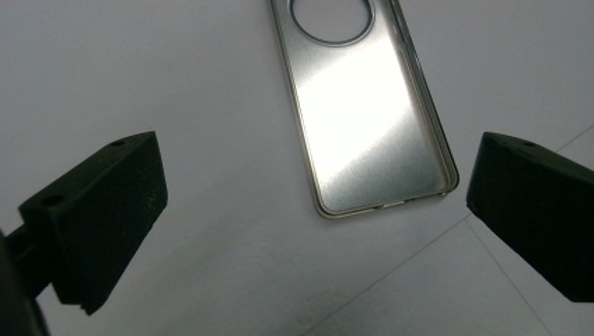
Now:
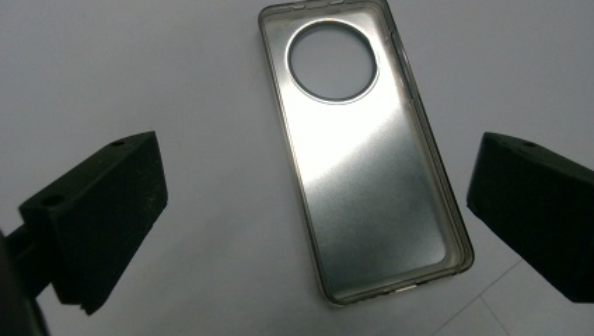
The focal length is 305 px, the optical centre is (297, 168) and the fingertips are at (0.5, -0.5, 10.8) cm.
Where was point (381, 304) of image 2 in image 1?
[372, 221]
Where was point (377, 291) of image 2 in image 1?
[368, 206]
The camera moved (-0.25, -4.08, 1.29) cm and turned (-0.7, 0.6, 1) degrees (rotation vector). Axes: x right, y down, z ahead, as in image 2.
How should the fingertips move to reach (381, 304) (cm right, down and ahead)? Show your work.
Same point in image 1: (372, 221)
Lens distortion: small
With the camera's turn undone = (372, 221) rotated by (0.7, -0.6, -1) degrees = (369, 216)
Parallax in y = 216 - 304 = -88 px
Pixels from centre = 216 - 168 = 48 px
Depth = (focal length * move down - pixels from centre * move ahead) / parallax = (305 * (-4.08) - 48 * 1.29) / (-88) = (-1244.4 - 61.92) / (-88) = -1306.32 / (-88) = 14.8 cm
Right of the camera = (x - centre x) * depth / focal length = (381 - 297) * 14.8 / 305 = 4.1 cm
Down from the camera = (y - centre y) * depth / focal length = (304 - 168) * 14.8 / 305 = 6.6 cm
From the fingertips = (right, down, depth) - fingertips = (4.1, 6.6, 14.8) - (0.5, -0.5, 10.8) = (3.6, 7.1, 4.0) cm
Would the fingertips close on that exact spot? no
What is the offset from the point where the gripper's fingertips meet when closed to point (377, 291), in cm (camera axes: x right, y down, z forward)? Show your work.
Same point in image 1: (368, 206)
Lens distortion: small
With the camera's turn undone = (368, 206) rotated by (0.7, -0.6, -1) degrees = (365, 201)
Parallax in y = 201 - 291 = -90 px
Pixels from centre = 201 - 168 = 33 px
Depth = (focal length * move down - pixels from centre * move ahead) / parallax = (305 * (-4.08) - 33 * 1.29) / (-90) = (-1244.4 - 42.57) / (-90) = -1286.97 / (-90) = 14.3 cm
Right of the camera = (x - centre x) * depth / focal length = (377 - 297) * 14.3 / 305 = 3.8 cm
Down from the camera = (y - centre y) * depth / focal length = (291 - 168) * 14.3 / 305 = 5.8 cm
From the fingertips = (right, down, depth) - fingertips = (3.8, 5.8, 14.3) - (0.5, -0.5, 10.8) = (3.3, 6.3, 3.5) cm
Would the fingertips close on that exact spot? no
